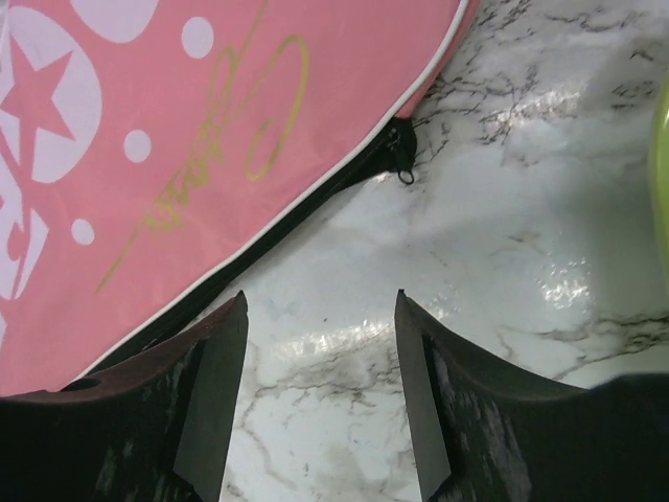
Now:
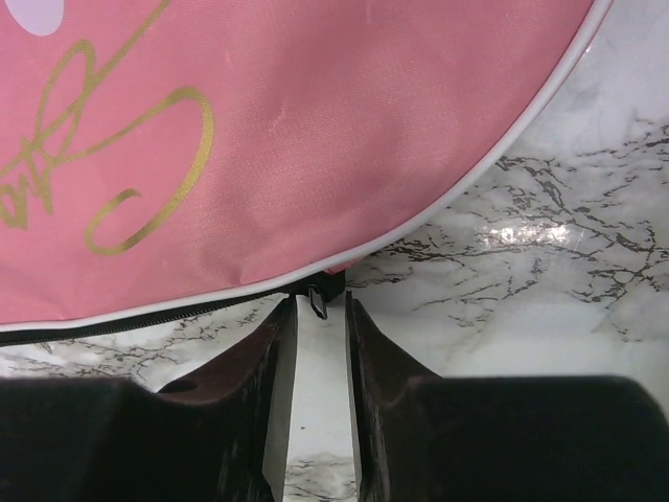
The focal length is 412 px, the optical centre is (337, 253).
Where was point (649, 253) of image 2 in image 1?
[512, 93]
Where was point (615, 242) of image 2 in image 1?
[486, 93]
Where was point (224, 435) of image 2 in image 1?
on the gripper
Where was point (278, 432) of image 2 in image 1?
on the gripper
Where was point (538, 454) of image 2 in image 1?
on the gripper
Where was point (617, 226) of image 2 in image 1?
[483, 82]
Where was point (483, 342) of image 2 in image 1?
[429, 199]
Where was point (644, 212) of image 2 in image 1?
[496, 67]
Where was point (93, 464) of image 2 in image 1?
on the gripper
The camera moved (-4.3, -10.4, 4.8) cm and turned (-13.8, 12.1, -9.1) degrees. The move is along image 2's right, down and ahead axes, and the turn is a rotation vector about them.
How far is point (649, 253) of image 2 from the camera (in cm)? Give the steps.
Same point in image 1: (512, 93)
Lens distortion: small
Corrected for the turn = (512, 93) rotated by (13.8, -12.1, 9.1) degrees = (463, 9)
Parallax in y = 9 - 253 = -244 px
Pixels from centre = 9 - 253 = -244 px
Depth = (focal length * move down - pixels from centre * move ahead) / parallax = (412 * (-10.4) - (-244) * 4.8) / (-244) = (-4284.8 - (-1171.2)) / (-244) = -3113.6 / (-244) = 12.8 cm
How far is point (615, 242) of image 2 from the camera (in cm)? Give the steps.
Same point in image 1: (486, 93)
Lens distortion: small
Corrected for the turn = (486, 93) rotated by (13.8, -12.1, 9.1) degrees = (438, 1)
Parallax in y = 1 - 242 = -241 px
Pixels from centre = 1 - 253 = -252 px
Depth = (focal length * move down - pixels from centre * move ahead) / parallax = (412 * (-10.4) - (-252) * 4.8) / (-241) = (-4284.8 - (-1209.6)) / (-241) = -3075.2 / (-241) = 12.8 cm
